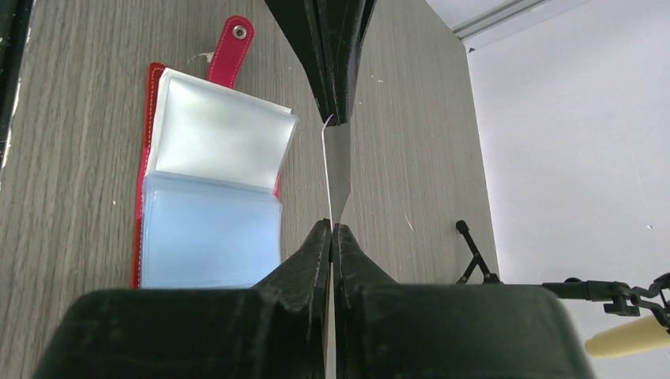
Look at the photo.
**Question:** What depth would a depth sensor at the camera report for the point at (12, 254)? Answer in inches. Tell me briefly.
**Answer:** 6.1 inches or so.

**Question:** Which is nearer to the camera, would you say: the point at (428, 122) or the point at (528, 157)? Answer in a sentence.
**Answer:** The point at (428, 122) is closer to the camera.

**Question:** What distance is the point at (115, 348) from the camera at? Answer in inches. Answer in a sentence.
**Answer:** That's 1.2 inches.

